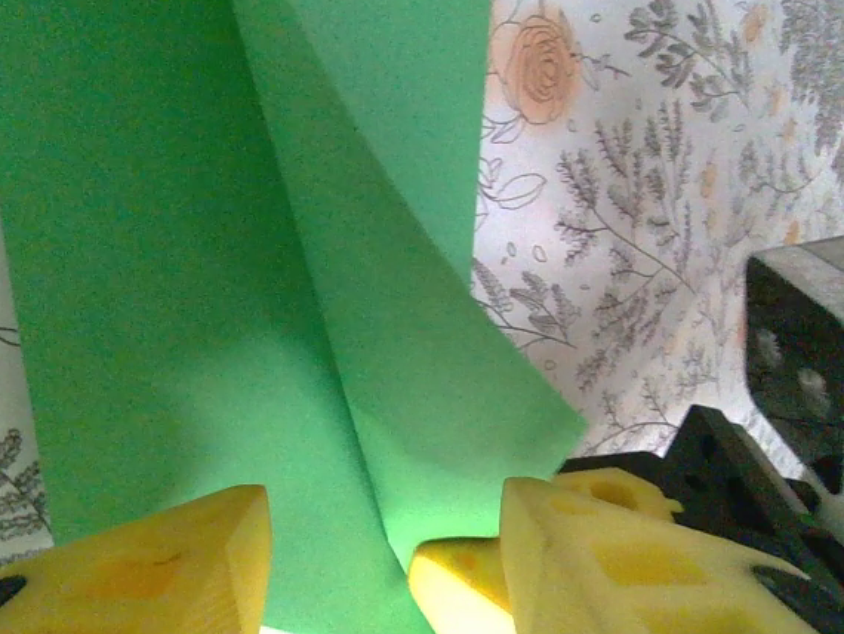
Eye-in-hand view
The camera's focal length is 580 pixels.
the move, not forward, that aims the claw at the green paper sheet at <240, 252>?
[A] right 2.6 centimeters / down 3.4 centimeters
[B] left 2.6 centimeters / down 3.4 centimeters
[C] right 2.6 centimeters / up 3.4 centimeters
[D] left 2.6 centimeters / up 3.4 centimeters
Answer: D
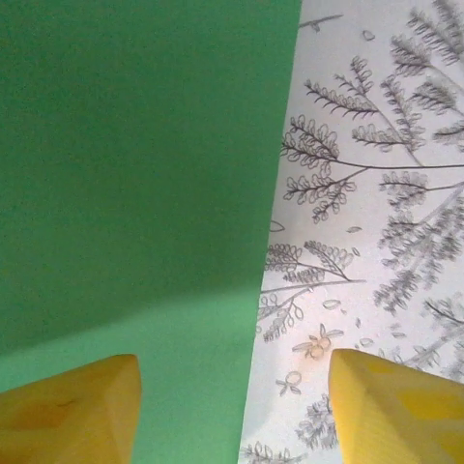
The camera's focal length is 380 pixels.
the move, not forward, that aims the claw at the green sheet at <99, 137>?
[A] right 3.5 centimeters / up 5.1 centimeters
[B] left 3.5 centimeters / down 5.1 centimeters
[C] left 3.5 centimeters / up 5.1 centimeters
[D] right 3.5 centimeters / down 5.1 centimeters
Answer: C
